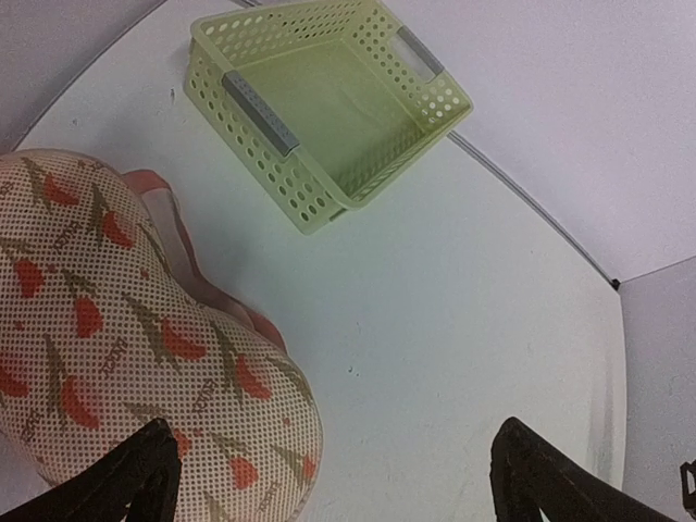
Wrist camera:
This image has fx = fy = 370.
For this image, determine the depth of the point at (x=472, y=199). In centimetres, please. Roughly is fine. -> About 50 centimeters
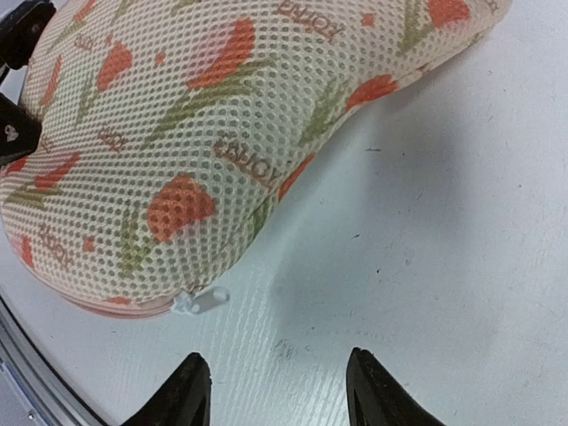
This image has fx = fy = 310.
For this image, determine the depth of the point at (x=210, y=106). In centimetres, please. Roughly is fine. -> About 9 centimeters
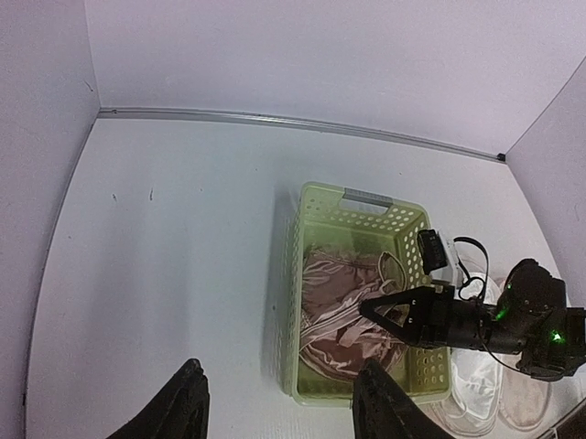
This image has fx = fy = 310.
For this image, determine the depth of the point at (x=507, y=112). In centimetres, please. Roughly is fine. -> About 69 centimeters
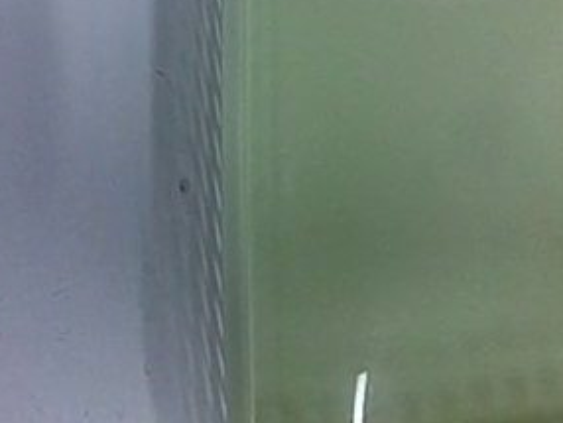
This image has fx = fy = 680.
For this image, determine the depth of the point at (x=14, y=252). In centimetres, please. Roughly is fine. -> About 23 centimeters
